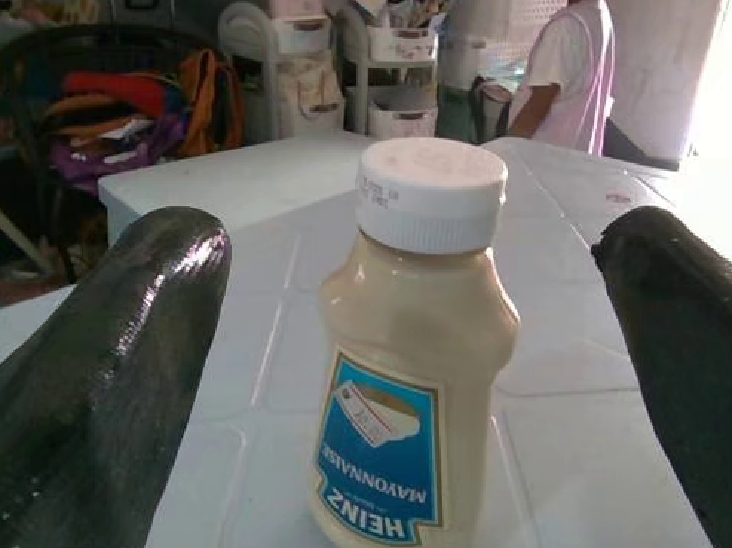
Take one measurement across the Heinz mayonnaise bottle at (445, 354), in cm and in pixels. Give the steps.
Actual size ≈ 5.0 cm
Edges: (331, 349), (509, 358)
Size in pixels = sqrt((509 - 331)^2 + (358 - 349)^2) = 178 px
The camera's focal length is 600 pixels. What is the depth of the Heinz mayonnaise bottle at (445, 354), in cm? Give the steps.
Distance = focal length * actual size / size in pixels = 600 * 5.0 / 178 = 16.9 cm
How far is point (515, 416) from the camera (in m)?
0.253
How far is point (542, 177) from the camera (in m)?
0.571
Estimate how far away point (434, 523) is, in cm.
17.6
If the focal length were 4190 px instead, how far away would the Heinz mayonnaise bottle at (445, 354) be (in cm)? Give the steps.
Distance = focal length * actual size / size in pixels = 4190 * 5.0 / 178 = 117.7 cm
